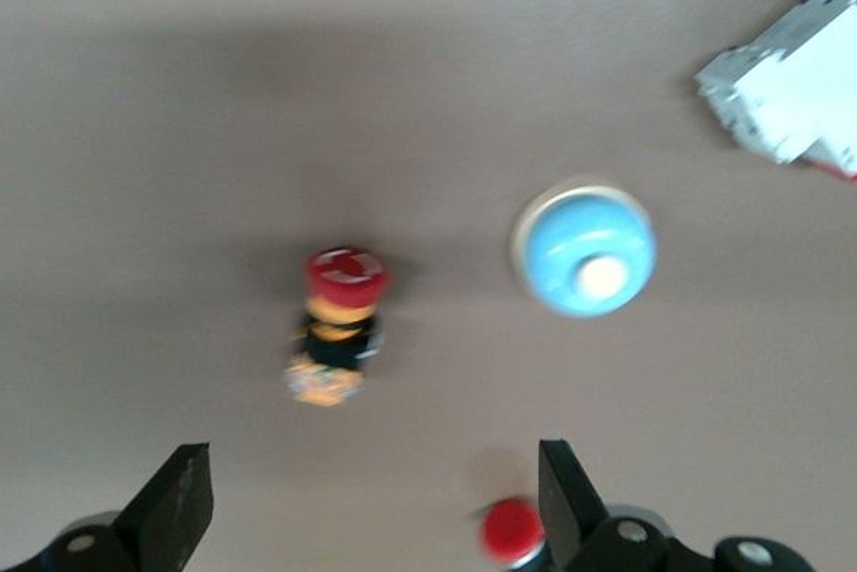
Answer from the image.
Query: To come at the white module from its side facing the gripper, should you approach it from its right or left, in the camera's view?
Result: left
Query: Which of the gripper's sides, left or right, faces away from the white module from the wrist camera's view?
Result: left
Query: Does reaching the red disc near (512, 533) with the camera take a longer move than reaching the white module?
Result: yes
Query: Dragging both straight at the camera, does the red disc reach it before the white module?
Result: no
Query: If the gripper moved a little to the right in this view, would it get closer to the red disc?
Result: yes
